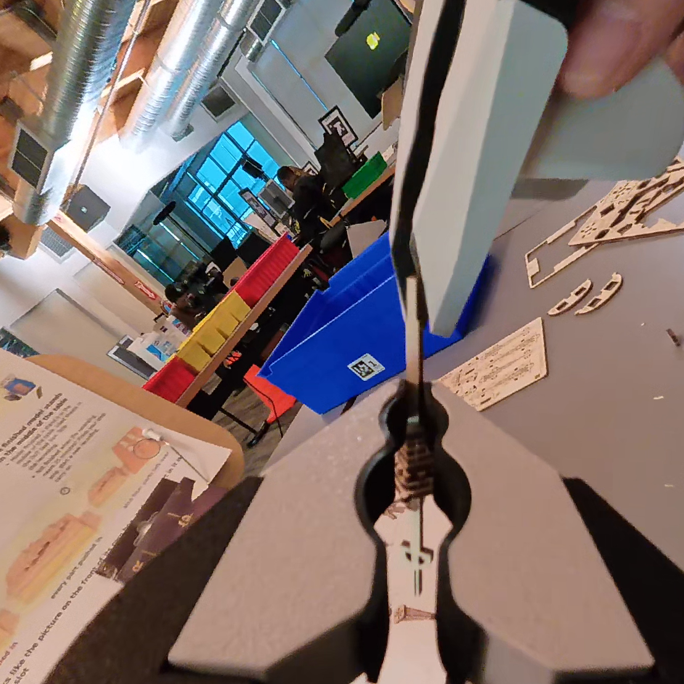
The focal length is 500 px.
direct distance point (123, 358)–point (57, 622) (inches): 131.5
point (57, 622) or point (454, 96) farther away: point (57, 622)
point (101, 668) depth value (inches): 2.4
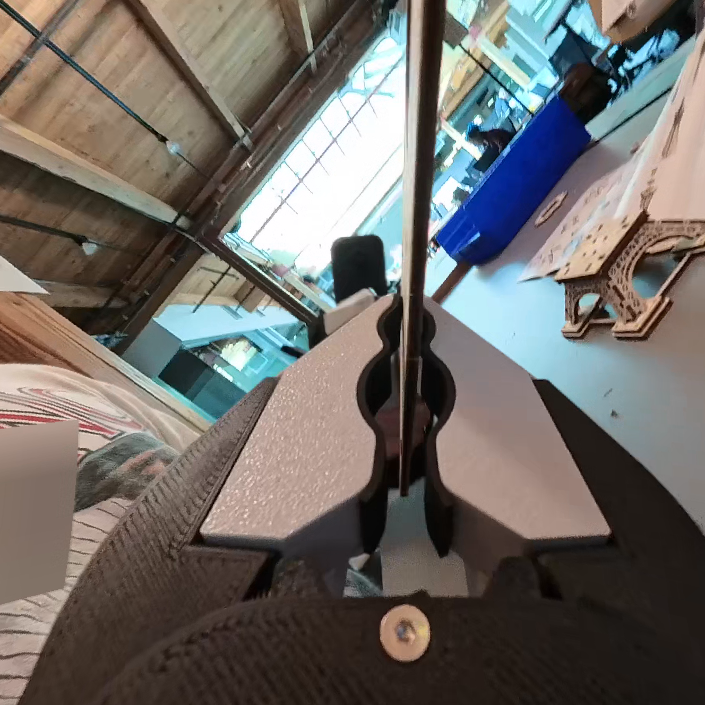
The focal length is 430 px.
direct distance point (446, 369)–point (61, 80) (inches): 160.2
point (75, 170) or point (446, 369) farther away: point (75, 170)
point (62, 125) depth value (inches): 133.7
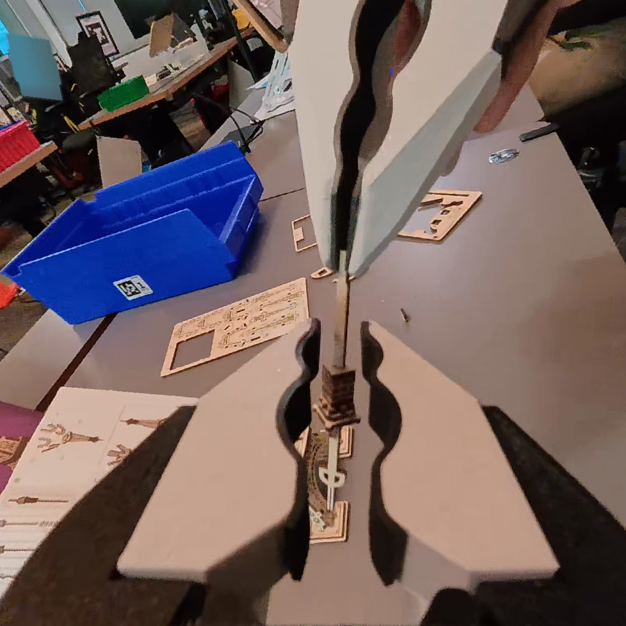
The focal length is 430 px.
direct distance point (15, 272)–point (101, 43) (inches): 178.8
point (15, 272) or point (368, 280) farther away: point (15, 272)
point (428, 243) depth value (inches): 18.0
